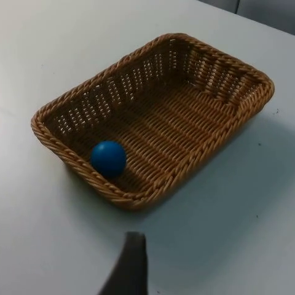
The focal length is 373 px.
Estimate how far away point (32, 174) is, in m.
0.492
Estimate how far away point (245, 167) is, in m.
0.501
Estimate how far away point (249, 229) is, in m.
0.441
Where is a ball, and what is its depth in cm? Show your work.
Pixel: (108, 157)
Edge pixels: (90, 154), (126, 163)
Size in the image = √((126 - 90)² + (163 - 154)²) = 37 px
Physical size ≈ 4.5 cm
Depth = focal length · physical size / size in the image = 373 · 4.5 / 37 = 45.4 cm
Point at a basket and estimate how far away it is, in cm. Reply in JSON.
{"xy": [77, 92], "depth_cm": 50.1}
